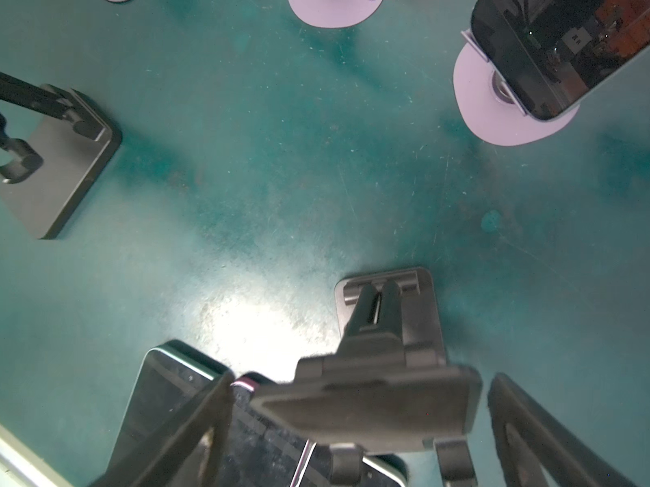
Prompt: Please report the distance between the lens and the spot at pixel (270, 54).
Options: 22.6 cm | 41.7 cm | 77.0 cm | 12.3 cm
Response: 22.6 cm

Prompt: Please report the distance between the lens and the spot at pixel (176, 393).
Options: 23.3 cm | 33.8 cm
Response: 23.3 cm

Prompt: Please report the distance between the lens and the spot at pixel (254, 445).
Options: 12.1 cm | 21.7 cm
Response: 21.7 cm

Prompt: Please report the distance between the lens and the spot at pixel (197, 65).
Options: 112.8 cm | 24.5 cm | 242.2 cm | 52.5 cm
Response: 24.5 cm

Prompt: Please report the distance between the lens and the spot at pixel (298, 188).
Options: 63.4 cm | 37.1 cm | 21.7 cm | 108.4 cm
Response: 21.7 cm

